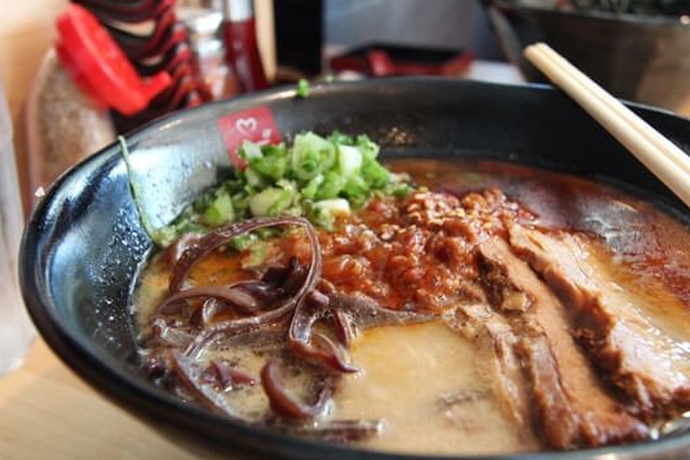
Taking depth into account, the surface at (482, 365) and the bottle with red cap at (79, 96) are 22.3 centimeters apart.
Seen from the camera, of the bottle with red cap at (79, 96) and the surface at (482, 365) the further one is the bottle with red cap at (79, 96).
Straight-line distance, the surface at (516, 270) to the surface at (219, 348): 9.7 centimeters.
The range from the camera to the surface at (219, 348) is 24.7 centimeters.
By my estimate, the surface at (516, 270) is 27.3 centimeters from the camera.
